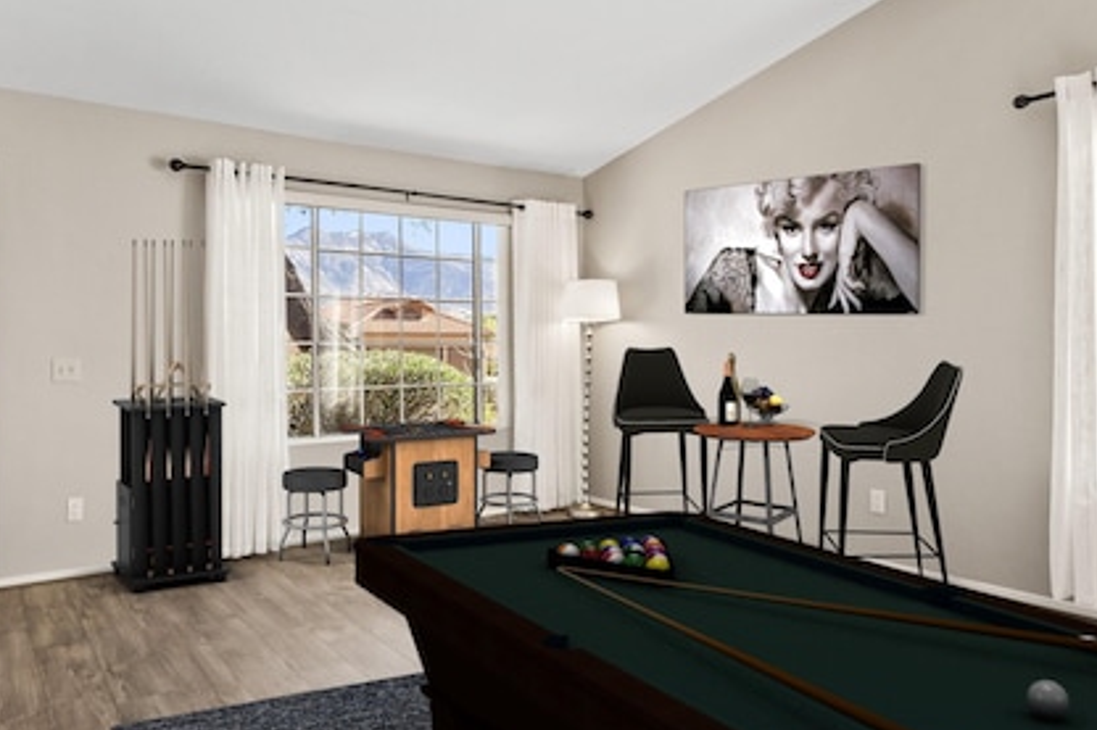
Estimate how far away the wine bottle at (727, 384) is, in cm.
482.0
